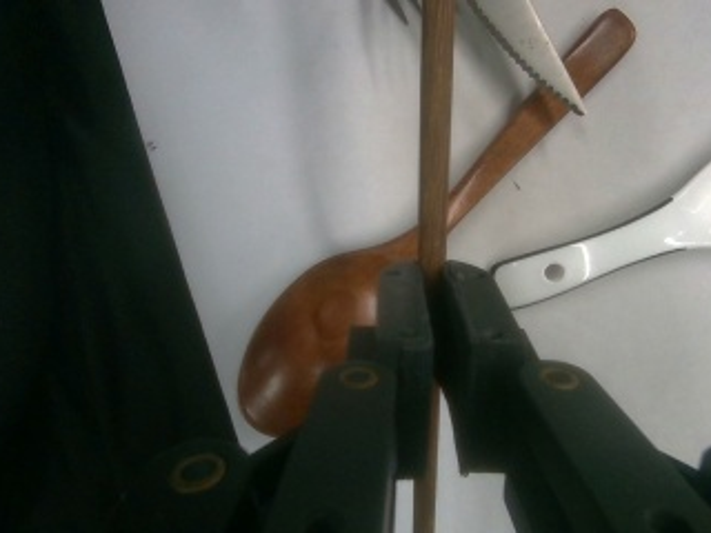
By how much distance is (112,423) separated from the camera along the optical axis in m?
0.20

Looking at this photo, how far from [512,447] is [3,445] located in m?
0.19

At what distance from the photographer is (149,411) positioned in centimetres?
19.6

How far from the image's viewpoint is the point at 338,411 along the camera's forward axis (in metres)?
0.06

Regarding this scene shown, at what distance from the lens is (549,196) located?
16.8 centimetres

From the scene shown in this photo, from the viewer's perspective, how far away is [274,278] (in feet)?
0.53

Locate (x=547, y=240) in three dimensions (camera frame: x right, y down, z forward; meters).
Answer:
(0.069, -0.009, 0.169)

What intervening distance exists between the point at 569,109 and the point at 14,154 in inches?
7.64

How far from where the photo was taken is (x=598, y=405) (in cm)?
6.0

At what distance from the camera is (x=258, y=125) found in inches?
6.26

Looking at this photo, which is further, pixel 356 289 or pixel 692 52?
pixel 692 52

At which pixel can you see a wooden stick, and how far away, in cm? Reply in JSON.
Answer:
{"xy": [434, 134], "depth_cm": 8.1}

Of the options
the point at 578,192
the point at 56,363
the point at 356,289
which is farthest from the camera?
the point at 56,363

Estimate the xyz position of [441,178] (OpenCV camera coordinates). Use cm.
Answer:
(1.5, -1.5, 8.2)

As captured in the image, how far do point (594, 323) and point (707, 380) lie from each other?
5.3 cm

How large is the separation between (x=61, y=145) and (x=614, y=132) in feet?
0.67

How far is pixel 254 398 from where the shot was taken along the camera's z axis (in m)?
0.14

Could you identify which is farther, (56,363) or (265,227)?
(56,363)
